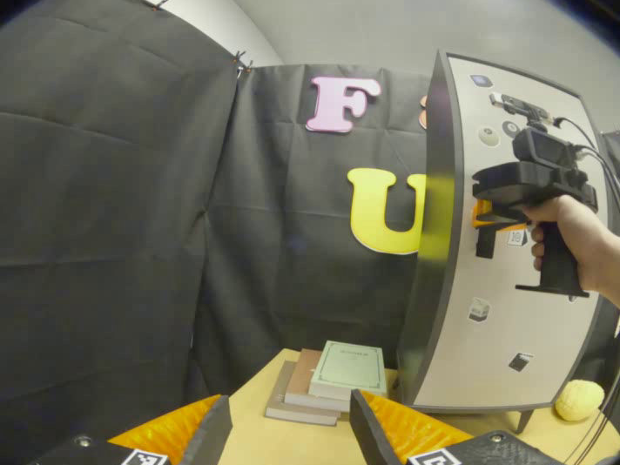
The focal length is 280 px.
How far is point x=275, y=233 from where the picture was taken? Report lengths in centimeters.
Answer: 96.1 cm
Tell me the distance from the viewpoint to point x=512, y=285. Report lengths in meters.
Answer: 0.378 m
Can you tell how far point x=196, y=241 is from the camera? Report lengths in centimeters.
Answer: 92.3 cm
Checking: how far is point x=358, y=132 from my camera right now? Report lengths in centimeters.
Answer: 98.9 cm
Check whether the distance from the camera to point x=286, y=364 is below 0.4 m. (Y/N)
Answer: N
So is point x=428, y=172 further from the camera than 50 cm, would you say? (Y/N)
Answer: Y
